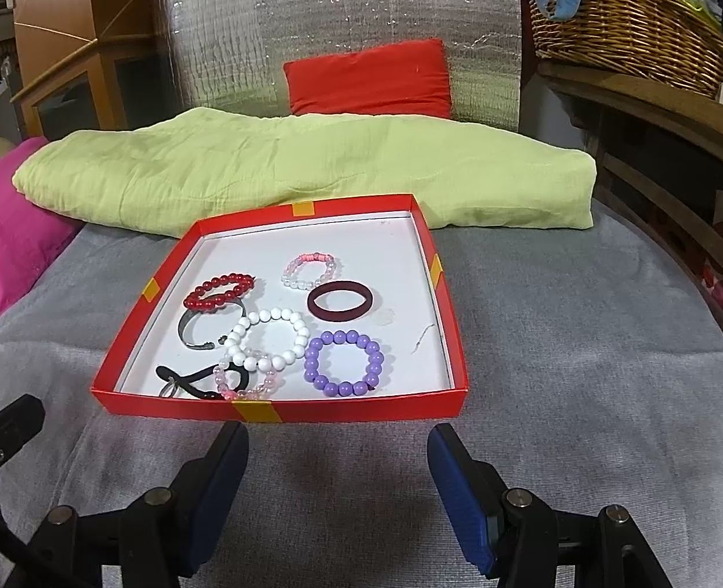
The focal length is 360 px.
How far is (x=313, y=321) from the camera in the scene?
278 mm

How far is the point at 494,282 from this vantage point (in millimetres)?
321

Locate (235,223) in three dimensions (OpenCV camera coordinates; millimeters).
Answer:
(-149, -88, 406)

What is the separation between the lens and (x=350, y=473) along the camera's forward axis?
0.594 feet

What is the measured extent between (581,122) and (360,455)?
3.447 feet

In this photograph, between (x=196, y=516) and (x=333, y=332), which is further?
(x=333, y=332)

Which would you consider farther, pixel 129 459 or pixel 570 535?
pixel 129 459

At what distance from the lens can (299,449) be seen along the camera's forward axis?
194 millimetres

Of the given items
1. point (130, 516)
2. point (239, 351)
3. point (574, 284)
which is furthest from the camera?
point (574, 284)

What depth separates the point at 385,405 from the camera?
0.195m

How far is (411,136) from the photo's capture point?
44.7 cm

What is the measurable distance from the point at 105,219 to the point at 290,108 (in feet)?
2.157

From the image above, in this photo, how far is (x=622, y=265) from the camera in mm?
347

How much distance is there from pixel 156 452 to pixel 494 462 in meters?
0.215

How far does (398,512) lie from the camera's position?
0.529 ft

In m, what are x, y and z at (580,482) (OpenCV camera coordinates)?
(0.135, 0.107, 0.162)

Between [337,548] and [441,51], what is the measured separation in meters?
0.973

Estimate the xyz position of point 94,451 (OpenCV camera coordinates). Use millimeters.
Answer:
(-193, 110, 186)

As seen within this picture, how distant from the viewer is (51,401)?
0.221 meters

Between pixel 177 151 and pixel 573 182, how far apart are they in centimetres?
55.3

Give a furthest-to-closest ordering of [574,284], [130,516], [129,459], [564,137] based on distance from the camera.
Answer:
[564,137] → [574,284] → [129,459] → [130,516]

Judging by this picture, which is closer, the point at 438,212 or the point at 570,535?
the point at 570,535

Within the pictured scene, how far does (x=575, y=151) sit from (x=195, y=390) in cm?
49.6
